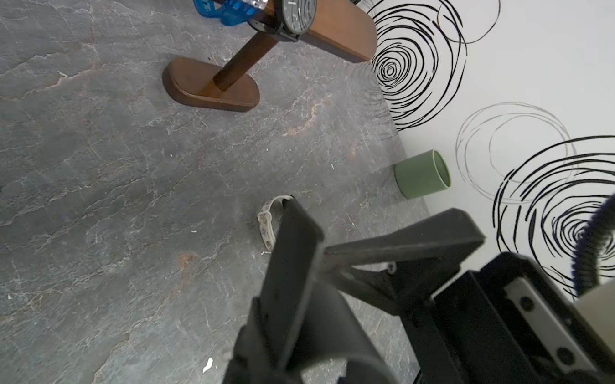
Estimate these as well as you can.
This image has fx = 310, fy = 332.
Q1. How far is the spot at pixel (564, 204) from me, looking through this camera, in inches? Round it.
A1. Approx. 27 in

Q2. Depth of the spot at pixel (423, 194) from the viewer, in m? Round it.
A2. Approx. 0.67 m

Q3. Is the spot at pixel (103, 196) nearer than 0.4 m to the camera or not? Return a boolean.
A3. True

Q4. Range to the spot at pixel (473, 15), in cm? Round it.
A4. Approx. 70 cm

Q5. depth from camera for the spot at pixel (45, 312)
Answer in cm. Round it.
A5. Approx. 18 cm

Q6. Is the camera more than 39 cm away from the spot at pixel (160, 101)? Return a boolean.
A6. False

